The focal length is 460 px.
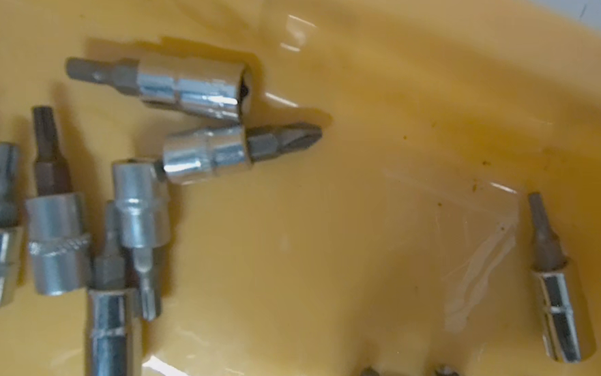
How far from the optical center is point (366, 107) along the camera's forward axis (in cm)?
10.8

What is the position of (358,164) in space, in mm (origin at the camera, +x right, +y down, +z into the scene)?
(15, -5, 111)

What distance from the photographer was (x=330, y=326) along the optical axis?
11.9cm

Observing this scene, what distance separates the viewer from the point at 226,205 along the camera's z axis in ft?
0.37

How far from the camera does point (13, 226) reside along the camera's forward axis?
0.365 feet

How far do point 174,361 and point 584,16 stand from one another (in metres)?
0.13

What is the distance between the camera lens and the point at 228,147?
0.10 m

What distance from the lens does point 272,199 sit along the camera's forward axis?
113 millimetres

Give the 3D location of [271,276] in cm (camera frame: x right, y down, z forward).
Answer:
(-0.6, 2.1, 11.7)

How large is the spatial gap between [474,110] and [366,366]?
6.7 cm

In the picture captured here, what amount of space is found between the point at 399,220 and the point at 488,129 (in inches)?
1.17

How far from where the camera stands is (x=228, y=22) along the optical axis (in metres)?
0.10

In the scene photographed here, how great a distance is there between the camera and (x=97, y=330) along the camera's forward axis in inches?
4.39

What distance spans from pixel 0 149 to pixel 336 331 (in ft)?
0.29

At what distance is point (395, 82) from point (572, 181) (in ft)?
0.17

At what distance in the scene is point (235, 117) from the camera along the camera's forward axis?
10.3 cm

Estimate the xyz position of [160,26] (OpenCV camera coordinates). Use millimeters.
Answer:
(-31, -34, 105)
